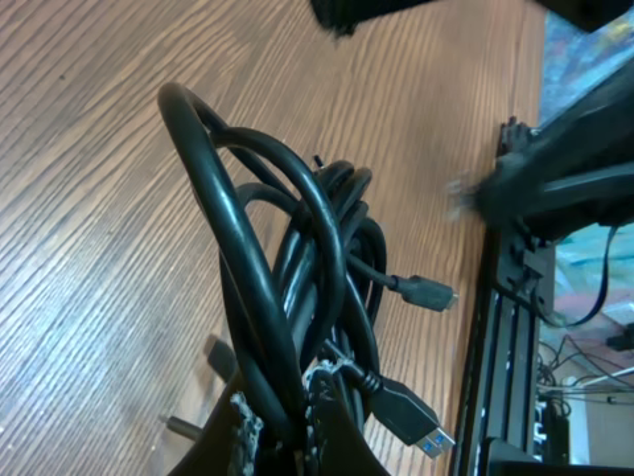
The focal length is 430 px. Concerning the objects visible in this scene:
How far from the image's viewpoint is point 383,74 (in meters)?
0.48

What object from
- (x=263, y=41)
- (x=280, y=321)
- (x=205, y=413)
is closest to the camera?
(x=280, y=321)

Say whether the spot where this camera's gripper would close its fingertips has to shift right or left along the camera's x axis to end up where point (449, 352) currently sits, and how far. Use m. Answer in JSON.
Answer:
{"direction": "right", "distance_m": 0.119}

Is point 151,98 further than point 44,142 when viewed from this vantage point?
Yes

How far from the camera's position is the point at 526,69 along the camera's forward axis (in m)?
0.64

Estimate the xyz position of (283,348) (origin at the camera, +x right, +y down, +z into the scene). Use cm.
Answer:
(-0.6, 2.0, 7.8)

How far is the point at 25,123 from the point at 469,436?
0.39 metres

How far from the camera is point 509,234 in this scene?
425mm

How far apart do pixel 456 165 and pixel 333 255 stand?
0.41 metres

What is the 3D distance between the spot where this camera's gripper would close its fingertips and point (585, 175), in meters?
0.09

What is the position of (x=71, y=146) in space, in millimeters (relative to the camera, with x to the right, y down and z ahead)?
(-174, -65, 292)

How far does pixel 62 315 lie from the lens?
0.25m

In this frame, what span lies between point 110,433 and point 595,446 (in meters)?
1.68

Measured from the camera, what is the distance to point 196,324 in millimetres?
284

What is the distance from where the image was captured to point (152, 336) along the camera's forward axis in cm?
26.8

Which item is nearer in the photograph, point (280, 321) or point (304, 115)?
point (280, 321)

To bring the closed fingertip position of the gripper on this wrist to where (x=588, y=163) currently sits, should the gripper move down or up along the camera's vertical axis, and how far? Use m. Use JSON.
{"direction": "up", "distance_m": 0.052}

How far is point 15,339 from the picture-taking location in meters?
0.23

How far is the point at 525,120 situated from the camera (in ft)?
1.90

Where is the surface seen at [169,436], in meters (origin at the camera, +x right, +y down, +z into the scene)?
(-0.089, 0.119, 0.251)

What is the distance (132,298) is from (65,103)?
0.15 metres

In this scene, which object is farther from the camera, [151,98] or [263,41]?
[263,41]

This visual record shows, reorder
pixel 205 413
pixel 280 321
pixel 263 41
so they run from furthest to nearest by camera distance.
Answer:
1. pixel 263 41
2. pixel 205 413
3. pixel 280 321

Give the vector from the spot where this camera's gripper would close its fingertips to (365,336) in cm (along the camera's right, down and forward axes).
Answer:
(2.2, -0.2, 4.5)

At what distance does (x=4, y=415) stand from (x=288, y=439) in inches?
8.67

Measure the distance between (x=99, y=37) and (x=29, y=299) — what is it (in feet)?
0.72

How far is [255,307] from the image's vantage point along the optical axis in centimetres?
7.5
